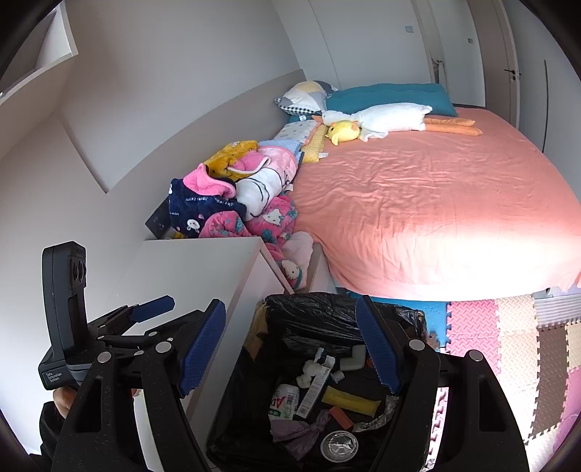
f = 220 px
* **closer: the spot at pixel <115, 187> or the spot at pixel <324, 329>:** the spot at pixel <324, 329>
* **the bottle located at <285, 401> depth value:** 43 centimeters
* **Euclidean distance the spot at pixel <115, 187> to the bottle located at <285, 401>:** 79 centimeters
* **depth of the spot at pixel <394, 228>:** 73 centimeters
